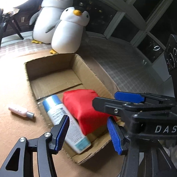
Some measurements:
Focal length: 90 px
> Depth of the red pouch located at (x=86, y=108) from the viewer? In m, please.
0.19 m.
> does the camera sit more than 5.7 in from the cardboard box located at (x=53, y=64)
Yep.
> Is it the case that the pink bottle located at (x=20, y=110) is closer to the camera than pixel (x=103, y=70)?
Yep.
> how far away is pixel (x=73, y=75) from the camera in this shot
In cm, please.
30 cm.
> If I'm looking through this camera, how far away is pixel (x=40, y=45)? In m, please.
0.34 m.
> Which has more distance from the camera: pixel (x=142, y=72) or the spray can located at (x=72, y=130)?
Pixel (x=142, y=72).
